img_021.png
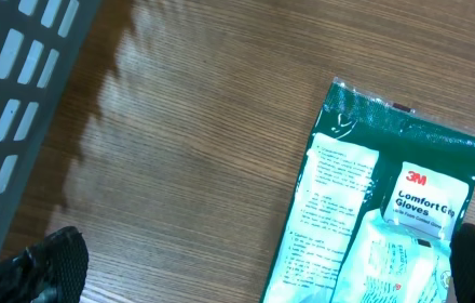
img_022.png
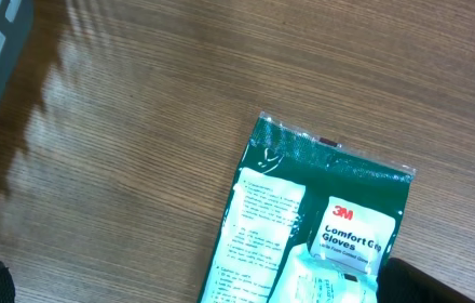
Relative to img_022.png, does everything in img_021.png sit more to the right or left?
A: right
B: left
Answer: A
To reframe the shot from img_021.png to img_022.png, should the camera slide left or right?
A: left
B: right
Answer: B
